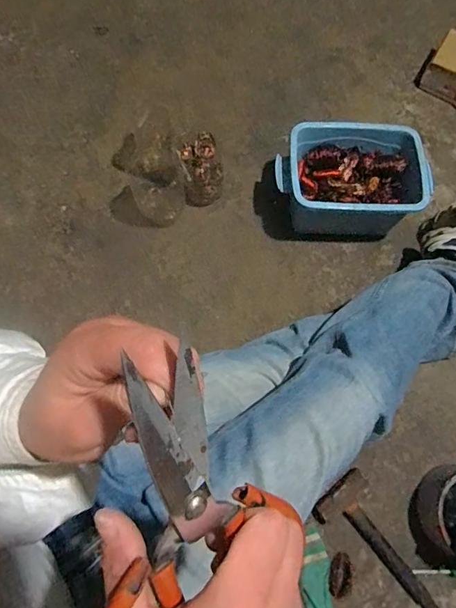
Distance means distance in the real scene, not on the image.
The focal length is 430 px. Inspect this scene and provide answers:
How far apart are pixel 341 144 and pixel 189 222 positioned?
35.7cm

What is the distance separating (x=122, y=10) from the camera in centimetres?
111.4

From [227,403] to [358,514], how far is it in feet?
1.15

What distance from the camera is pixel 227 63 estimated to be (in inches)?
41.52

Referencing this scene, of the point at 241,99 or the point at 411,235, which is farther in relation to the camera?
the point at 241,99

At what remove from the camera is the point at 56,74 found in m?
1.07

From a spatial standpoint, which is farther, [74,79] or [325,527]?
[74,79]

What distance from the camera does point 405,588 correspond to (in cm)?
73.0

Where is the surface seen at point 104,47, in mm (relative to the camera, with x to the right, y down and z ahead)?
(-313, -656, 1082)

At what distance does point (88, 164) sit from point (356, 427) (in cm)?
80.7

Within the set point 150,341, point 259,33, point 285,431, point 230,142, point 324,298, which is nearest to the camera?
point 150,341

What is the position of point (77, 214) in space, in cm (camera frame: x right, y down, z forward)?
(-33.0, -19.9, 95.8)

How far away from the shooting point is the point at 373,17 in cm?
108.3

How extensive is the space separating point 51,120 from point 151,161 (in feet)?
0.94

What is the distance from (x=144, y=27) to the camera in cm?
110.1

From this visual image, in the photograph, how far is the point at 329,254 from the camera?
900mm

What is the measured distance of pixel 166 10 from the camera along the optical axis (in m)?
1.12

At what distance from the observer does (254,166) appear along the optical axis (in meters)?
0.97

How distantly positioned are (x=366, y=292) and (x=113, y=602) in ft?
2.03

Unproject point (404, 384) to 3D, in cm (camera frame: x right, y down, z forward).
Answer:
(25.1, 11.4, 60.0)

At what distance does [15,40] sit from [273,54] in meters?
0.65

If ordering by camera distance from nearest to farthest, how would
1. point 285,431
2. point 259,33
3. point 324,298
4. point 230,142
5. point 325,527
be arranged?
point 285,431 < point 325,527 < point 324,298 < point 230,142 < point 259,33

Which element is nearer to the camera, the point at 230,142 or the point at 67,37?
the point at 230,142
